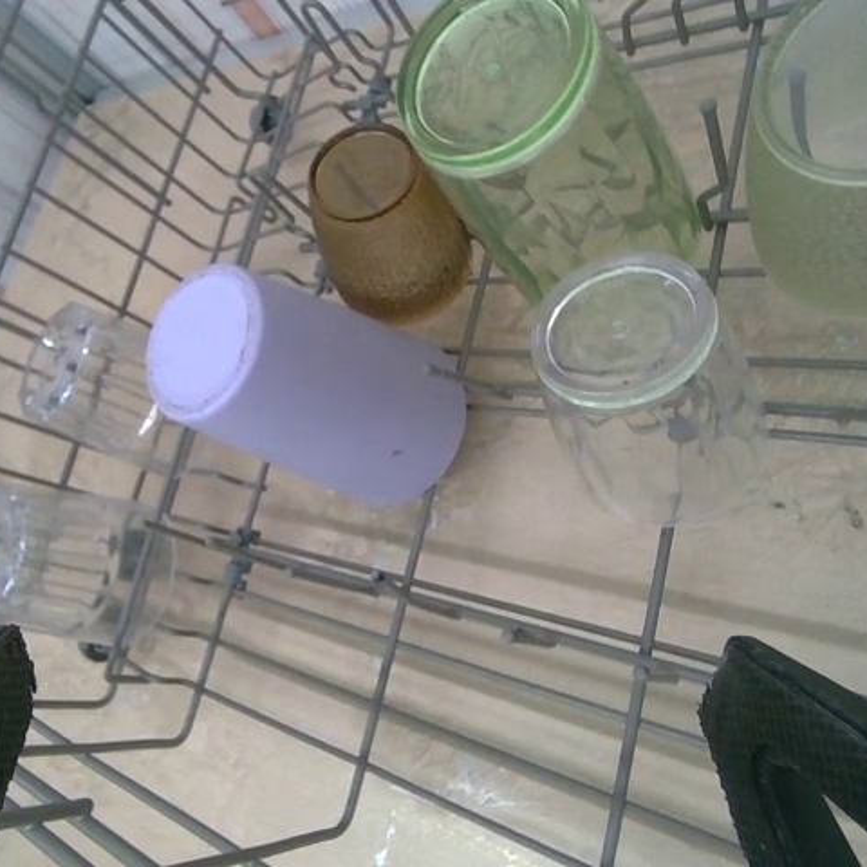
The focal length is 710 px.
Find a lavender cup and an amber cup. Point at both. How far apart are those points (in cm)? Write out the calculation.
Lavender cup: pixel (313, 407), depth ≈ 26.5 cm
Amber cup: pixel (389, 221), depth ≈ 29.6 cm
Offset across the image ≈ 8.4 cm
Depth offset = 29.6 − 26.5 = 3.1 cm
Distance = √(offset across the image² + depth offset²) = √(8.4² + 3.1²) = 9.0 cm
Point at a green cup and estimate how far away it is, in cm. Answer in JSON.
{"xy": [548, 136], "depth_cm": 19.8}
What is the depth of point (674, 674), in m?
0.26
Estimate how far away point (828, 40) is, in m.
0.17
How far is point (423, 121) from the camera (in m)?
0.22
